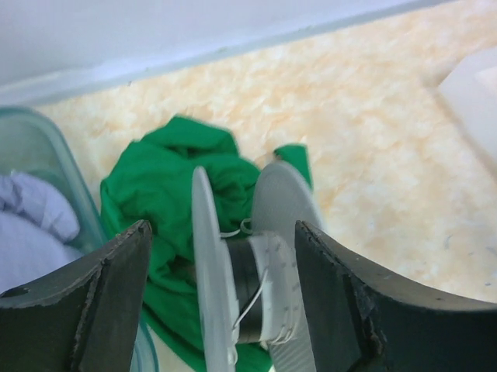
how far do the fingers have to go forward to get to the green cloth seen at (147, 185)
141 millimetres
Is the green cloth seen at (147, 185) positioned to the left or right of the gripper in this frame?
left
